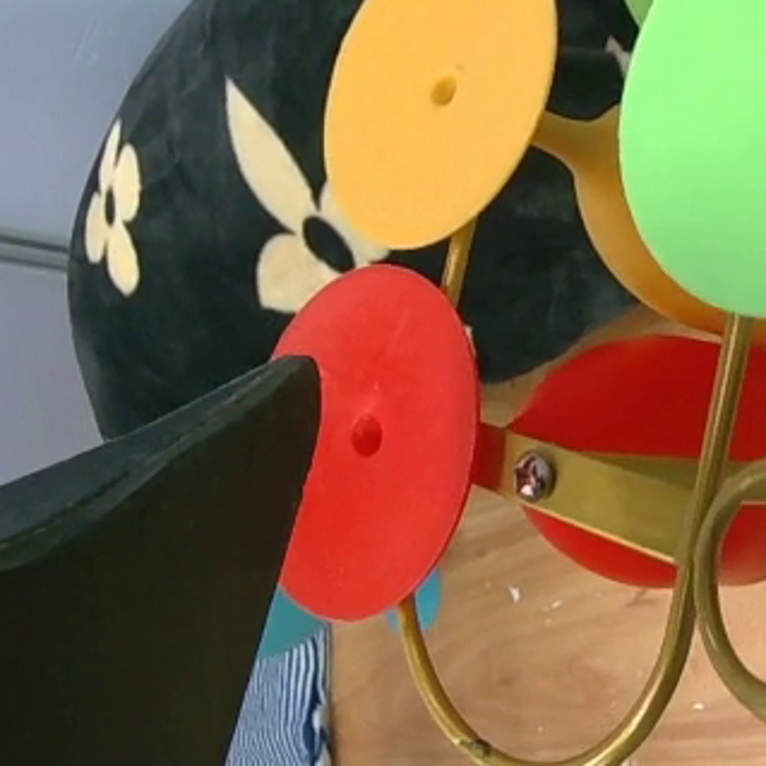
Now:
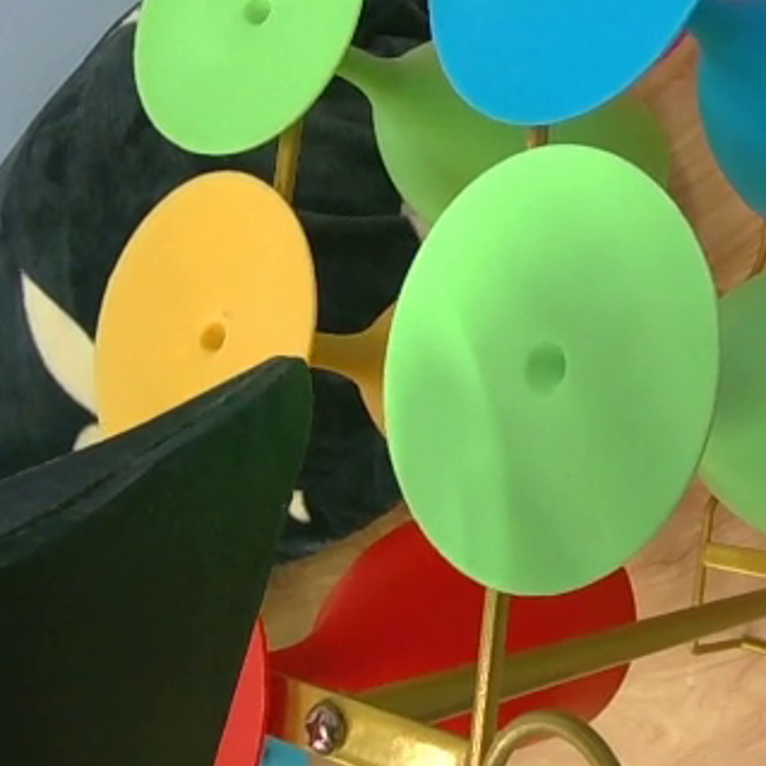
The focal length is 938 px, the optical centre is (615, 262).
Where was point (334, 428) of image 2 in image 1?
[515, 263]
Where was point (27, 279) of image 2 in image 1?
[231, 85]
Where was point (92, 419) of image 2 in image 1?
[279, 228]
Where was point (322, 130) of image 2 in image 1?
out of view
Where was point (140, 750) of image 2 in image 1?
on the gripper
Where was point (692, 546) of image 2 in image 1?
out of view
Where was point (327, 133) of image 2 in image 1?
out of view
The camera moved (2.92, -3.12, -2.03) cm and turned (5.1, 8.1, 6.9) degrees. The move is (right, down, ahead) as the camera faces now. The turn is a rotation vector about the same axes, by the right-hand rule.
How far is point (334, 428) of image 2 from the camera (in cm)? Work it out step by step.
Same point in image 1: (515, 263)
Lens distortion: small
Without the rotation = (515, 263) rotated by (-5.1, -8.1, -6.9) degrees = (383, 368)
Disparity in y = 368 - 428 = -60 px
Pixels from centre = 368 - 262 = 106 px
Depth = (focal length * move down - pixels from centre * move ahead) / disparity = (938 * (-3.12) - 106 * (-2.03)) / (-60) = (-2926.56 - (-215.18)) / (-60) = -2711.38 / (-60) = 45.2 cm
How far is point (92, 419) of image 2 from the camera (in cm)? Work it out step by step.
Same point in image 1: (279, 228)
Lens distortion: small
Without the rotation = (279, 228) rotated by (-5.1, -8.1, -6.9) degrees = (123, 364)
Disparity in y = 364 - 419 = -55 px
Pixels from centre = 364 - 262 = 102 px
Depth = (focal length * move down - pixels from centre * move ahead) / disparity = (938 * (-3.12) - 102 * (-2.03)) / (-55) = (-2926.56 - (-207.06)) / (-55) = -2719.5 / (-55) = 49.4 cm
